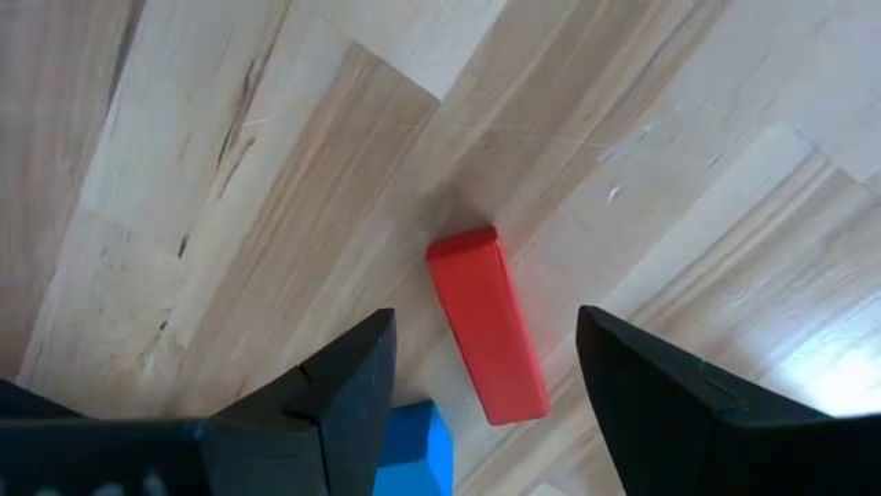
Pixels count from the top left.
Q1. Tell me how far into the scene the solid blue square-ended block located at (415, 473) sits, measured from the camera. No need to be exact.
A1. 17 cm

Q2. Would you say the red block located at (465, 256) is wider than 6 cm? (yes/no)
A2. no

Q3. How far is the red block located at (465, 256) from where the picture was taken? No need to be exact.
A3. 14 cm

